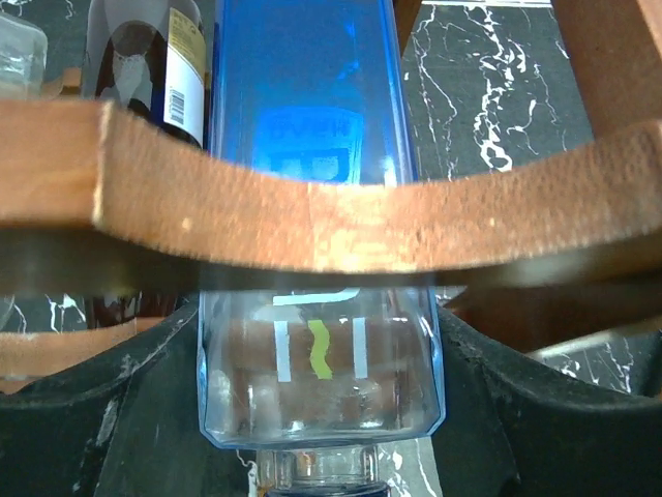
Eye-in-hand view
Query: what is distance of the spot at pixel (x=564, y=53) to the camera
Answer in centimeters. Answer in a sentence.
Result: The camera sees the spot at pixel (x=564, y=53) at a depth of 43.7 centimeters.
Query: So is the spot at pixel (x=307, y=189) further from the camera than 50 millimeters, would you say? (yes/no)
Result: yes
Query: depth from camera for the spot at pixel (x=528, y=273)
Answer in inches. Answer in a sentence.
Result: From where the picture was taken, the spot at pixel (x=528, y=273) is about 3.0 inches away.
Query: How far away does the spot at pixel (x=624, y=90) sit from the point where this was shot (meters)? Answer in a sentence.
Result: The spot at pixel (x=624, y=90) sits 0.093 meters from the camera.
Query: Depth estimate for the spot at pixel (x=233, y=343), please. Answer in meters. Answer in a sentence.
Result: The range from the camera to the spot at pixel (x=233, y=343) is 0.097 meters.
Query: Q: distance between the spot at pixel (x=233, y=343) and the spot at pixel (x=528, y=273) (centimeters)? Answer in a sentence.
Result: The distance of the spot at pixel (x=233, y=343) from the spot at pixel (x=528, y=273) is about 6.1 centimeters.
